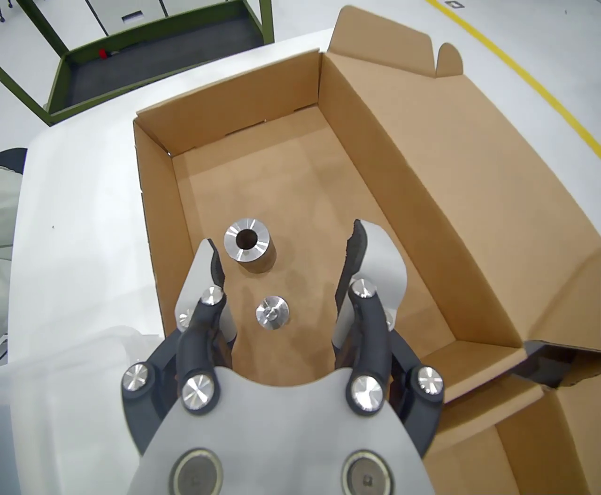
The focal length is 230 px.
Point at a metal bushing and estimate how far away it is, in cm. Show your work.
Location: (247, 239)
Edge pixels: (230, 256), (270, 236)
Span in pixels = √((270 − 230)² + (256 − 236)²) = 45 px
True span ≈ 3.5 cm
Depth = focal length × true span ÷ span in pixels = 230 × 3.5 ÷ 45 = 17.9 cm
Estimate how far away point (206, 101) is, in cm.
23.8
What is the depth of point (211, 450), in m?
0.047
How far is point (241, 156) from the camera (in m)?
0.274
